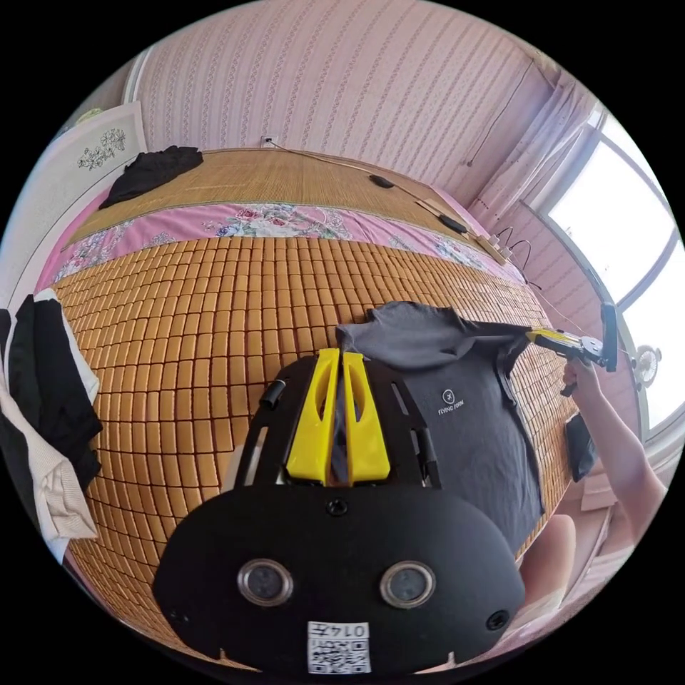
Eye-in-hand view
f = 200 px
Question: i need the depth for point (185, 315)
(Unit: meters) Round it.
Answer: 0.28m, roughly.

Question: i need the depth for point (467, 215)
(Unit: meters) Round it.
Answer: 1.21m, roughly.

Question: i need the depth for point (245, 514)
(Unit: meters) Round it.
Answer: 0.04m, roughly.

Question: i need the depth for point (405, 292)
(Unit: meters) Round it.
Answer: 0.47m, roughly.

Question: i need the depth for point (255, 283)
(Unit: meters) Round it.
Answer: 0.36m, roughly.

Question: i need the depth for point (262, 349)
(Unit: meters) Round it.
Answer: 0.30m, roughly.

